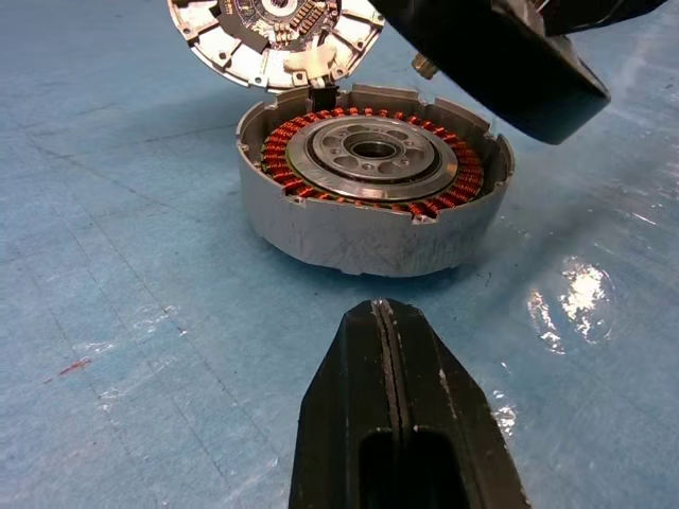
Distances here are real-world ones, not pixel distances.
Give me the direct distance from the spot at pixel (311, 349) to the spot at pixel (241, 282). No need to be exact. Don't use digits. Three centimetres
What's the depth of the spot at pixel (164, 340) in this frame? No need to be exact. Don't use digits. Twelve centimetres
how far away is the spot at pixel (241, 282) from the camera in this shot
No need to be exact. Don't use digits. Fourteen centimetres
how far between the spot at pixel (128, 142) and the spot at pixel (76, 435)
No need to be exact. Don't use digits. Fourteen centimetres
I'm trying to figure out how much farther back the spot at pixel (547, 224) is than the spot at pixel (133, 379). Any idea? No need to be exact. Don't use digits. Six centimetres
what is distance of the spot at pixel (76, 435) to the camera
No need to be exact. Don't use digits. Ten centimetres
